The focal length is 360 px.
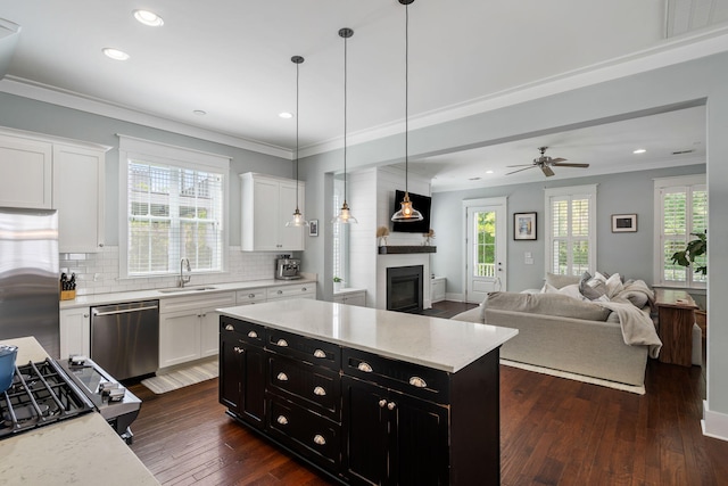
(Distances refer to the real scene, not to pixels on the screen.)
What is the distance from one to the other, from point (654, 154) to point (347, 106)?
17.3 ft

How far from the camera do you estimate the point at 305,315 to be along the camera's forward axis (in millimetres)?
2775

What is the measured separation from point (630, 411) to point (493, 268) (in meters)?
5.35

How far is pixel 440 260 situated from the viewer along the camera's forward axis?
30.2 feet

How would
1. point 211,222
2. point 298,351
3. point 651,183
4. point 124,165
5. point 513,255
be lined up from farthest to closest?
point 513,255
point 651,183
point 211,222
point 124,165
point 298,351

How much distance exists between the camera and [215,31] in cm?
262

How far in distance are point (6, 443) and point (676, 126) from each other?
6346mm

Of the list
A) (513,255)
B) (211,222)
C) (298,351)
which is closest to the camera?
(298,351)

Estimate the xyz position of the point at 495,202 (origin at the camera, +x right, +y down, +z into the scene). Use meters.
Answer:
(3.02, -0.94, 8.30)

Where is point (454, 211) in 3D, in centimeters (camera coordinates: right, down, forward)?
(225, -79, 898)

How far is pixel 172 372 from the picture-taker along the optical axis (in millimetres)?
3990

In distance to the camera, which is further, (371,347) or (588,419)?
(588,419)

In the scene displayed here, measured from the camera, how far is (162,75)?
327 centimetres

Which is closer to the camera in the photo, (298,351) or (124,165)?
(298,351)

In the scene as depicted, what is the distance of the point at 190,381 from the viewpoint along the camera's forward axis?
3764 mm

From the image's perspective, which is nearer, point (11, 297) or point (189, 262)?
point (11, 297)

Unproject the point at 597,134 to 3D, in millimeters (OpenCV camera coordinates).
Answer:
(3134, -1449, 4836)

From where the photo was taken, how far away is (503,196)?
819 cm

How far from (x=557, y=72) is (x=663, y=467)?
10.1 ft

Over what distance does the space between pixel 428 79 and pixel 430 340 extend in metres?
2.43

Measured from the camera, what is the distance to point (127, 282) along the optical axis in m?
4.13

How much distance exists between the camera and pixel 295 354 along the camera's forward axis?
2385mm

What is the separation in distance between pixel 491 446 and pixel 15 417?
2097mm
